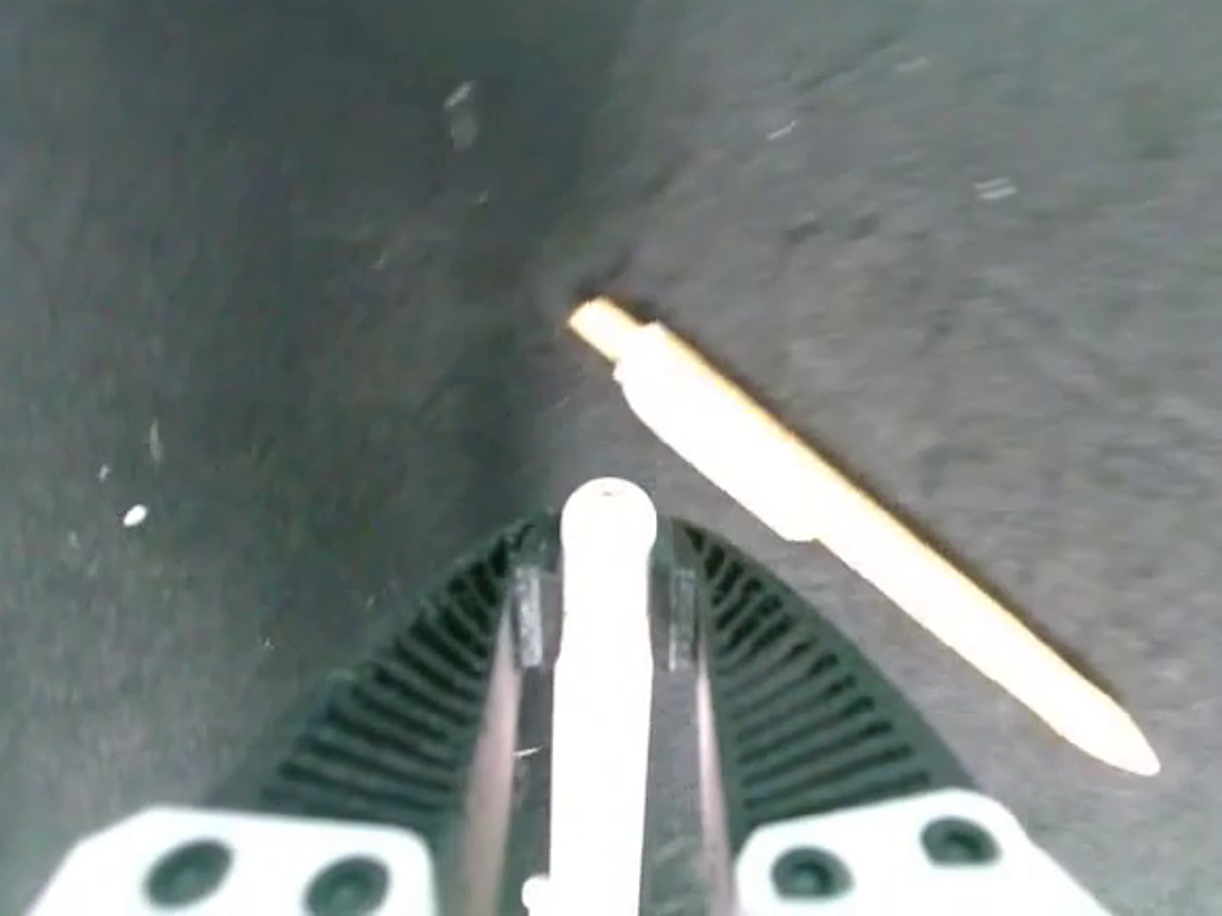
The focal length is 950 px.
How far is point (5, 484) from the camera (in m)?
0.191
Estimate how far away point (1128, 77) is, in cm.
16.8
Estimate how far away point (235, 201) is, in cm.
17.9
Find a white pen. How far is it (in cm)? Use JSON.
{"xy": [608, 705], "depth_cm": 13.3}
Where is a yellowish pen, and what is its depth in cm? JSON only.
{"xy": [847, 516], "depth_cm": 18.5}
